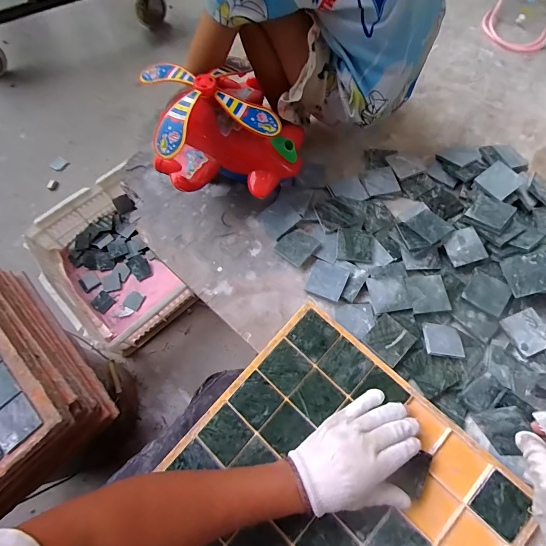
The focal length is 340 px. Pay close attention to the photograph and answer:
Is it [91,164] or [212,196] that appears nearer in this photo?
[212,196]

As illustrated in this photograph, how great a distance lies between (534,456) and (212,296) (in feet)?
1.229

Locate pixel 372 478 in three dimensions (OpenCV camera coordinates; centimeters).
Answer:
(9.7, 19.9, 33.3)

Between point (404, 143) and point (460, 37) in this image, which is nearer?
point (404, 143)

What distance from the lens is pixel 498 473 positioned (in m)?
0.359

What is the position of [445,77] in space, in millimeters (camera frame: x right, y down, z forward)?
(311, -352, 621)

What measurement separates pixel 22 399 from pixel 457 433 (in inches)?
19.57

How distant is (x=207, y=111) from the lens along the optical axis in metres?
0.419

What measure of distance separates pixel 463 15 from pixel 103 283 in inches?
38.42

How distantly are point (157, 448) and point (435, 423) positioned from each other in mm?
330

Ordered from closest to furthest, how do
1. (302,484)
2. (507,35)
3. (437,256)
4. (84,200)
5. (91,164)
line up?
(302,484)
(437,256)
(507,35)
(84,200)
(91,164)

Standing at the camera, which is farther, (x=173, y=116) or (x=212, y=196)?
(x=212, y=196)

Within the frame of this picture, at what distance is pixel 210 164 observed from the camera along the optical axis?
45.1cm

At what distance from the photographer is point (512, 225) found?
0.461 metres

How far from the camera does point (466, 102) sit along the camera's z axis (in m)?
0.595

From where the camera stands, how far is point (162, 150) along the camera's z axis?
1.298 feet

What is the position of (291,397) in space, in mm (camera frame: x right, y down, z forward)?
(22, 149, 412)

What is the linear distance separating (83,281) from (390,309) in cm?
74.0

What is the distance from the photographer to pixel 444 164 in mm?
533

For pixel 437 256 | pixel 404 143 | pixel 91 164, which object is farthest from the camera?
pixel 91 164

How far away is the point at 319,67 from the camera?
1.344 feet

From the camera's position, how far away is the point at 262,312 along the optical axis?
46.0 centimetres

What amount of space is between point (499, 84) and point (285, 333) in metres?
0.587
